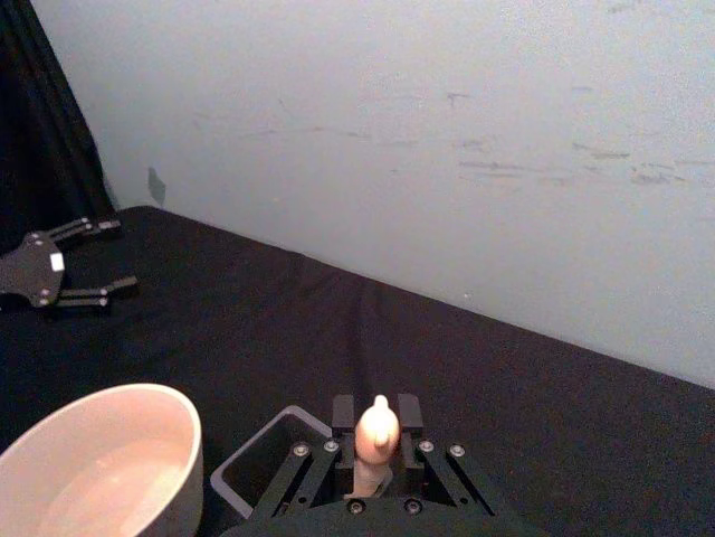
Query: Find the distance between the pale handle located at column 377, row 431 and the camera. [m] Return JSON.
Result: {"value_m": 0.144}
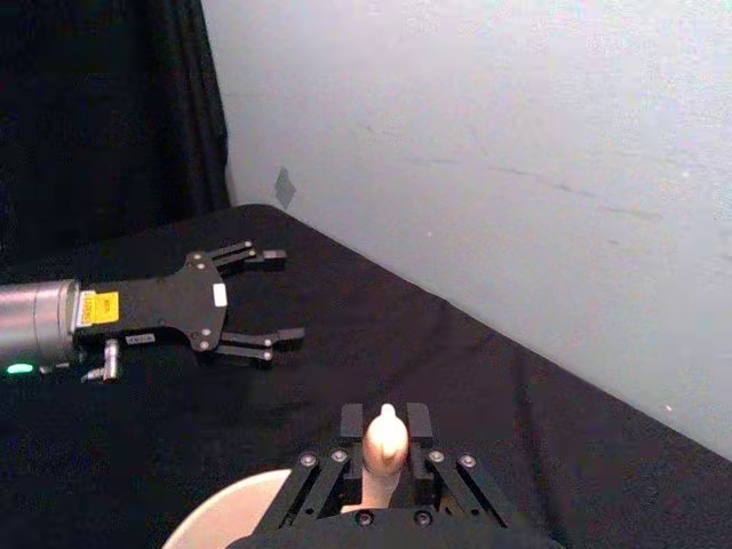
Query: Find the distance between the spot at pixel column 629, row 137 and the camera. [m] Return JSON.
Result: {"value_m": 0.342}
